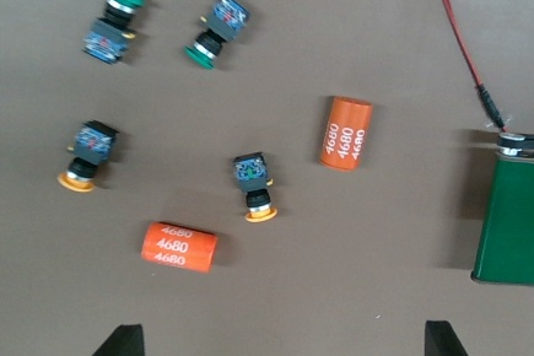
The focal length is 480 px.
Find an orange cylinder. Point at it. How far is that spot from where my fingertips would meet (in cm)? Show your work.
Where the fingertips would meet: pixel (288, 332), depth ≈ 16.4 cm
Orange cylinder: pixel (351, 113), depth ≈ 52.9 cm
Forward = object depth - fingertip depth = 52.9 - 16.4 = 36.5 cm
Right of the fingertips ≈ 4.8 cm
Down from the fingertips ≈ -10.6 cm
Total distance = √(forward² + right² + down²) = √(36.5² + 4.8² + (-10.6)²) = 38.3 cm
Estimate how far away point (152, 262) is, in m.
0.610
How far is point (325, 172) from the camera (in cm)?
59.1
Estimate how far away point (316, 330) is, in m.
0.651
